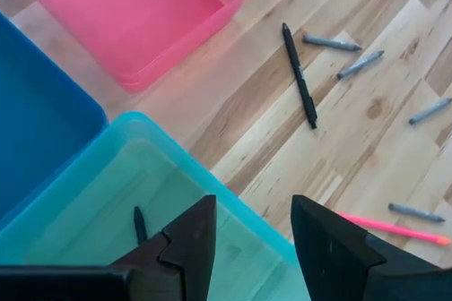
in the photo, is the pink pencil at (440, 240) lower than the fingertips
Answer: Yes.
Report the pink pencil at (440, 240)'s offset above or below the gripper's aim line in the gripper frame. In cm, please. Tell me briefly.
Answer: Should be 18.1cm down.
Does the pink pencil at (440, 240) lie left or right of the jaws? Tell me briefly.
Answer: Confirmed: right.
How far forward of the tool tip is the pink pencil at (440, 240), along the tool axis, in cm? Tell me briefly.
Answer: About 23.4cm along the axis.
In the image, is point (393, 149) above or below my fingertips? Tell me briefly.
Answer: In the image, point (393, 149) is above the fingertips.
